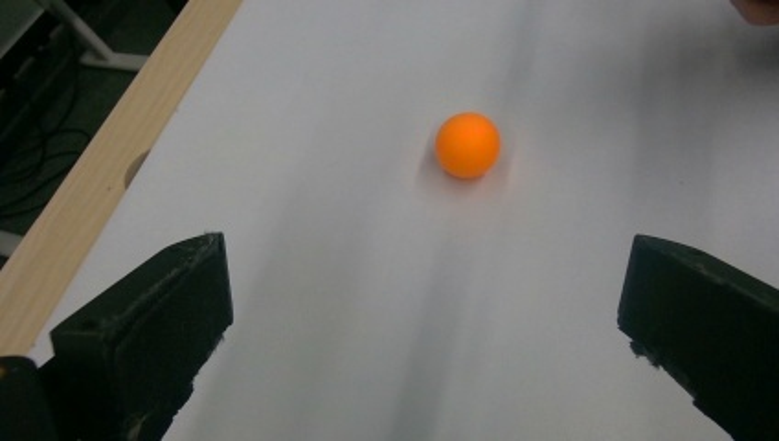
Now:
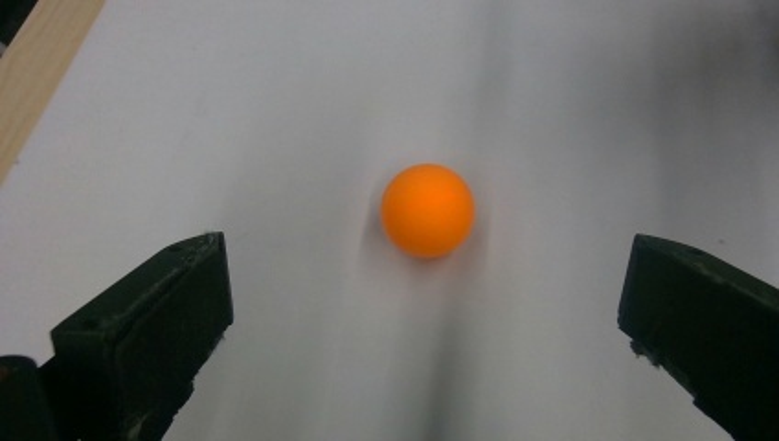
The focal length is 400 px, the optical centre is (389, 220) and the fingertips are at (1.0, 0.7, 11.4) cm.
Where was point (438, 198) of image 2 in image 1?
[474, 134]
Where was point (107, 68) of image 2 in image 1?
[239, 50]
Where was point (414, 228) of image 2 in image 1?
[457, 154]
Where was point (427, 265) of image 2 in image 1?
[464, 186]
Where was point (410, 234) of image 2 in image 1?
[454, 158]
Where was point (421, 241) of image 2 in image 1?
[461, 164]
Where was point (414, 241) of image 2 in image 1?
[456, 164]
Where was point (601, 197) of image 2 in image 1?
[599, 153]
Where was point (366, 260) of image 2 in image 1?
[420, 183]
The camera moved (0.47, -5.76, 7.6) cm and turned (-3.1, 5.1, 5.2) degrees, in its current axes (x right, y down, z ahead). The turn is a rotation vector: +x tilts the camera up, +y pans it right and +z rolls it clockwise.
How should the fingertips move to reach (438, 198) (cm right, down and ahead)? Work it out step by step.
In image 1: (474, 134)
Lens distortion: small
Corrected for the turn = (474, 134) rotated by (3.1, -5.1, -5.2) degrees = (429, 107)
Disparity in y = 107 - 198 = -91 px
Pixels from centre = 107 - 220 = -113 px
Depth = (focal length * move down - pixels from centre * move ahead) / disparity = (400 * (-5.76) - (-113) * 7.6) / (-91) = (-2304 - (-858.8)) / (-91) = -1445.2 / (-91) = 15.9 cm
Right of the camera = (x - centre x) * depth / focal length = (438 - 389) * 15.9 / 400 = 1.9 cm
Down from the camera = (y - centre y) * depth / focal length = (198 - 220) * 15.9 / 400 = -0.9 cm
Offset = (right, down, depth) - fingertips = (1.9, -0.9, 15.9) - (1.0, 0.7, 11.4) = (0.9, -1.6, 4.5) cm
Between the fingers? no
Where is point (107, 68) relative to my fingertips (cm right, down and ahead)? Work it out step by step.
In image 1: (239, 50)
Lens distortion: small
Corrected for the turn = (239, 50) rotated by (3.1, -5.1, -5.2) degrees = (175, 33)
Disparity in x = 175 - 107 = 68 px
Pixels from centre = 175 - 389 = -214 px
Depth = (focal length * move right - pixels from centre * move ahead) / disparity = (400 * 0.47 - (-214) * 7.6) / 68 = (188 - (-1626.4)) / 68 = 1814.4 / 68 = 26.7 cm
Right of the camera ≈ -19.0 cm
Down from the camera ≈ -10.3 cm
Offset = (right, down, depth) - fingertips = (-19.0, -10.3, 26.7) - (1.0, 0.7, 11.4) = (-20.0, -11.0, 15.3) cm
Between the fingers? no
